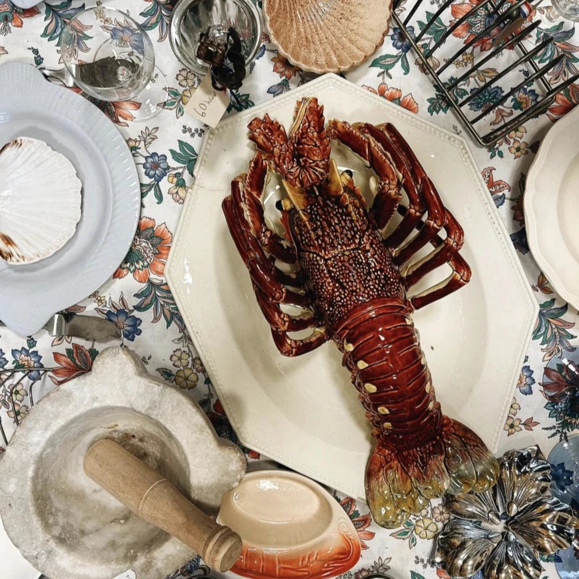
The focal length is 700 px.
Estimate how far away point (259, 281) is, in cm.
64.4
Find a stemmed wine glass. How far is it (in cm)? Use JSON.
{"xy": [113, 59], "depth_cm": 65.3}
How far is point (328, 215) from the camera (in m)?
0.648
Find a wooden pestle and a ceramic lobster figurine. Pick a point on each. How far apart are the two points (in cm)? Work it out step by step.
Wooden pestle: at (161, 503), depth ≈ 56.8 cm
Ceramic lobster figurine: at (361, 292), depth ≈ 65.2 cm
Gap across the image ≈ 24.3 cm
Depth gap = 65.2 − 56.8 = 8.4 cm
Straight-line distance = √(gap across the image² + depth gap²) = √(24.3² + 8.4²) = 25.7 cm
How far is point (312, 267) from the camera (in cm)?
65.5
